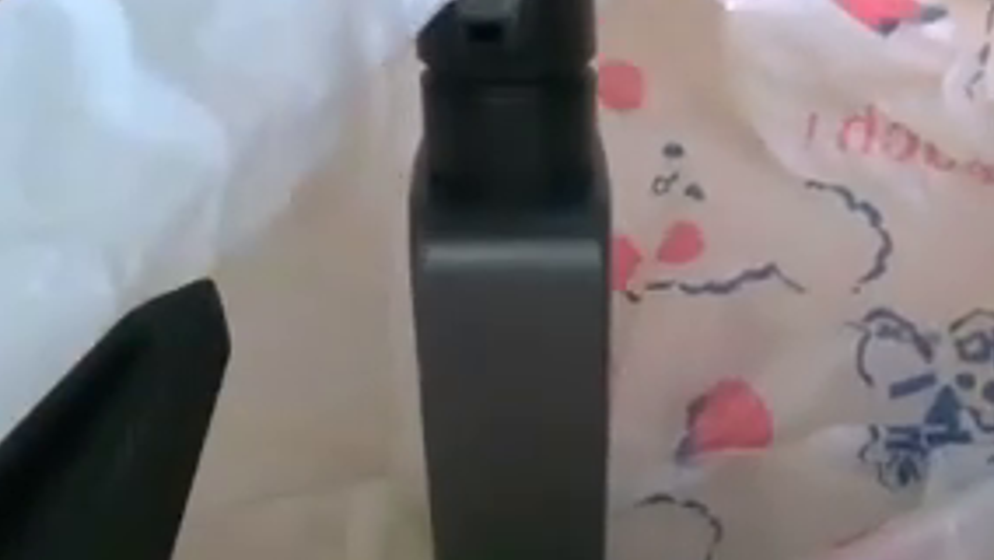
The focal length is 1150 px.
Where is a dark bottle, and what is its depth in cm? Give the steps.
Location: (516, 330)
Edges: (414, 304), (607, 304)
Size in the image = 607 - 414 = 193 px
Physical size ~ 3.3 cm
Distance from the camera = focal length * physical size / size in the image = 1150 * 3.3 / 193 = 19.7 cm
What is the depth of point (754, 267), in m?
0.338
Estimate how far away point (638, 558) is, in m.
0.259
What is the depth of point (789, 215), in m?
0.338
